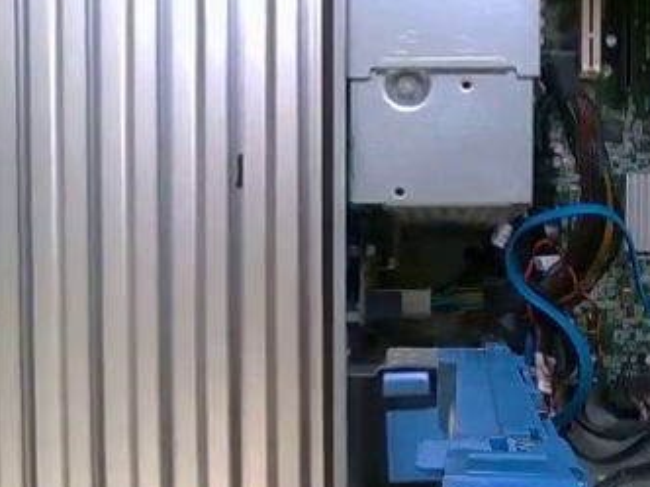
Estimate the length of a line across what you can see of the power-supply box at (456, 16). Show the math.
Physical span ≈ 6.4 cm
Edges: (351, 16), (539, 16)
Span in pixels = 539 - 351 = 188 px
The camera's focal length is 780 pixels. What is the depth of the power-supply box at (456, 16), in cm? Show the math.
Depth = focal length · physical span / span in pixels = 780 · 6.4 / 188 = 26.6 cm
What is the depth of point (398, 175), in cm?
26.3
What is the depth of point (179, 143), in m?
0.421
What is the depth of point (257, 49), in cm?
42.1
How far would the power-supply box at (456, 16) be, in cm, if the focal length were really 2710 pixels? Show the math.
Depth = focal length · physical span / span in pixels = 2710 · 6.4 / 188 = 92.3 cm
